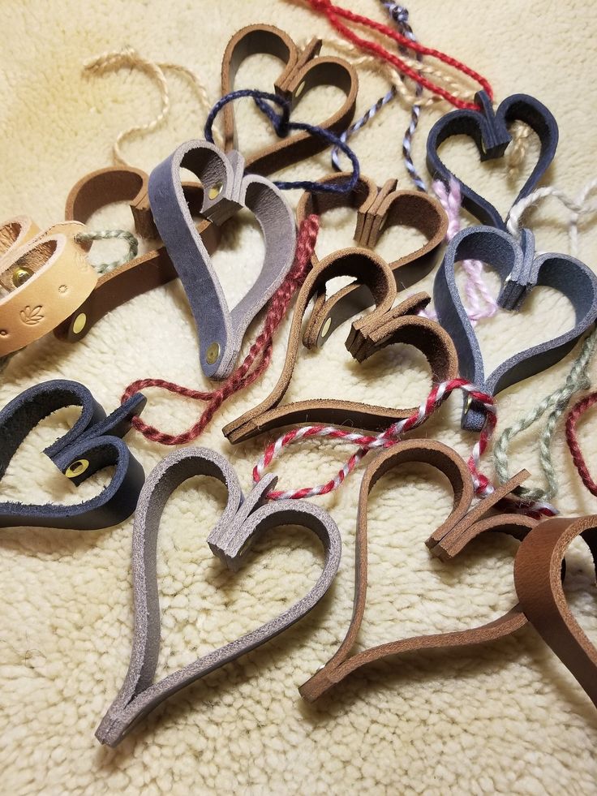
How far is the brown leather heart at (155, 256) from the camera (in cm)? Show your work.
Endpoints: (55, 335), (220, 229)
Real size ≈ 8.5 cm
Size in the image = √((220 - 55)² + (335 - 229)²) = 196 px
Focal length ≈ 640 px
Distance = focal length · real size / size in the image = 640 · 8.5 / 196 = 27.8 cm
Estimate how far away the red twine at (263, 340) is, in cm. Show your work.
Endpoints: (123, 403), (318, 219)
Real size ≈ 10.9 cm
Size in the image = √((318 - 123)² + (403 - 219)²) = 268 px
Distance = focal length · real size / size in the image = 640 · 10.9 / 268 = 26.0 cm
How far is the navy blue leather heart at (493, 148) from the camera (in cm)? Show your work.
Endpoints: (540, 102), (462, 205)
Real size ≈ 6.1 cm
Size in the image = √((540 - 462)² + (205 - 102)²) = 129 px
Distance = focal length · real size / size in the image = 640 · 6.1 / 129 = 30.3 cm
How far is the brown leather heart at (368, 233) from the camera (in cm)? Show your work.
Endpoints: (312, 193), (312, 348)
Real size ≈ 6.8 cm
Size in the image = 348 - 193 = 155 px
Distance = focal length · real size / size in the image = 640 · 6.8 / 155 = 28.1 cm
